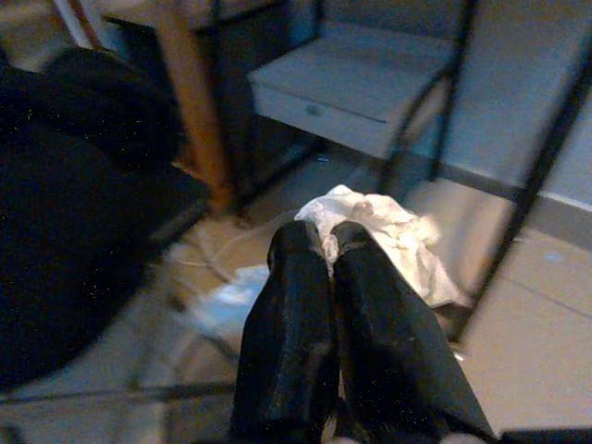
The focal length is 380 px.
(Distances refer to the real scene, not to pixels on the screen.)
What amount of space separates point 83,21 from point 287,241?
63.3 centimetres

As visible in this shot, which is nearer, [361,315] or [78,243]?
[361,315]

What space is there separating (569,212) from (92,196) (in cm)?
90.3

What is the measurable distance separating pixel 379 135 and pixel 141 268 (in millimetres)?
449

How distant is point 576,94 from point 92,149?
46.8 centimetres

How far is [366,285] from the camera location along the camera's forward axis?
0.218 feet

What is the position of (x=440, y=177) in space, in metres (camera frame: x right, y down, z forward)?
(0.348, -0.098, 0.900)

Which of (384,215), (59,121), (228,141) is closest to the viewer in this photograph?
(384,215)

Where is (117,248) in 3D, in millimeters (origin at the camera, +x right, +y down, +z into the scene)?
(-133, 23, 281)

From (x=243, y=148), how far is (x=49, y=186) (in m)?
0.639

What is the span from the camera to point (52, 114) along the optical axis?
0.962 ft

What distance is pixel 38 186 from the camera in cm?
24.1

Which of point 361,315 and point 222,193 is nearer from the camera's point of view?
point 361,315

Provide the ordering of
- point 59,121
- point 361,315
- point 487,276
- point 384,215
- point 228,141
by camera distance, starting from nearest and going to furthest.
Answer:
1. point 361,315
2. point 384,215
3. point 59,121
4. point 487,276
5. point 228,141

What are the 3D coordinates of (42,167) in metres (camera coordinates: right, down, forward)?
(-0.170, -0.034, 0.251)

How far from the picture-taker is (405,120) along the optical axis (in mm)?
620

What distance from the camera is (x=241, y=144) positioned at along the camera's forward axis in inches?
33.97

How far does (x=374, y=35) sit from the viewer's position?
0.815 m

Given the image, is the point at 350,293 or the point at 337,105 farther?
the point at 337,105

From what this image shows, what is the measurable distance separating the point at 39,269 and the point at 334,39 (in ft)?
2.615

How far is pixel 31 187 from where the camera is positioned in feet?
0.781

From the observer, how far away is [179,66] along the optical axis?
69.6 cm

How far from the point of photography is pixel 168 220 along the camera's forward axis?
1.150 feet
